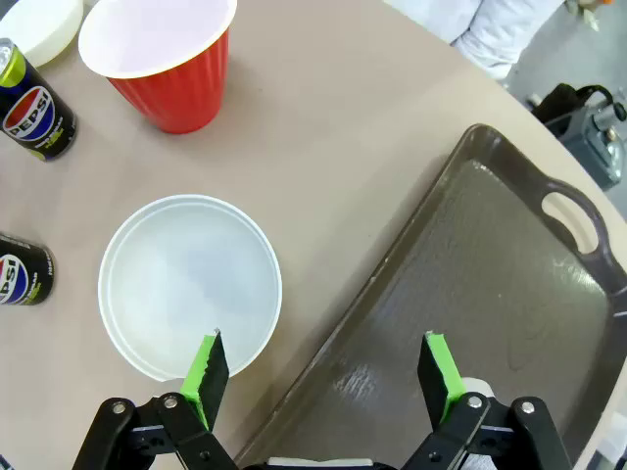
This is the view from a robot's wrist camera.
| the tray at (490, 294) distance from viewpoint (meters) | 0.26 |
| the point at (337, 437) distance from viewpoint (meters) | 0.23 |
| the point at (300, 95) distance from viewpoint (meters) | 0.27 |
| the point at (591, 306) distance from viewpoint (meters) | 0.28 |
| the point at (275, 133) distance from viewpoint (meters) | 0.27 |
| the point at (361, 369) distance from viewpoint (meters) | 0.24 |
